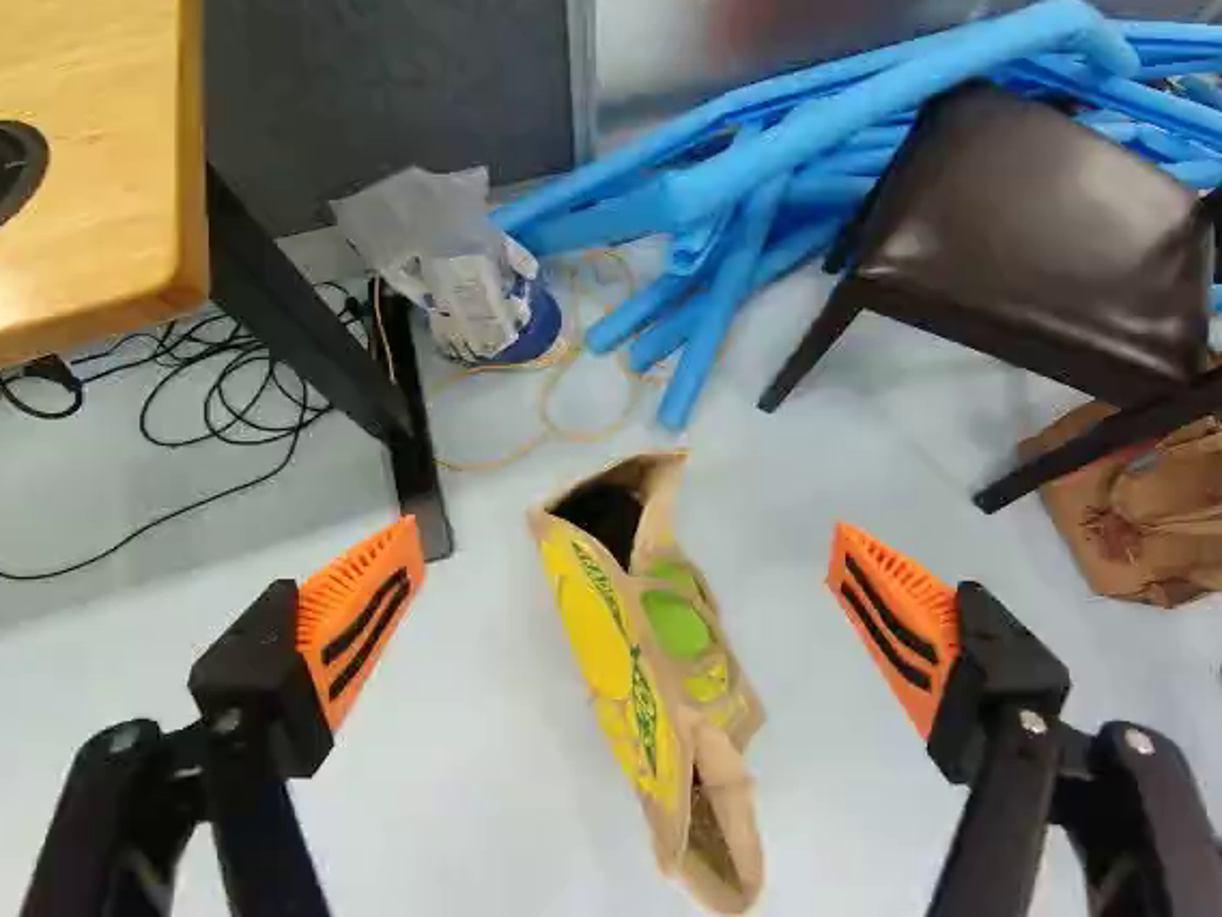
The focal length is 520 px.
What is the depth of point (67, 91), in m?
0.271
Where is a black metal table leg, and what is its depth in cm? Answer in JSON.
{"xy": [267, 295], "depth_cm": 46.7}
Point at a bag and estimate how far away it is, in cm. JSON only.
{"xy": [674, 702], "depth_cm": 54.1}
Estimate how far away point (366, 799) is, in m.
0.738
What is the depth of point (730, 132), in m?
1.004
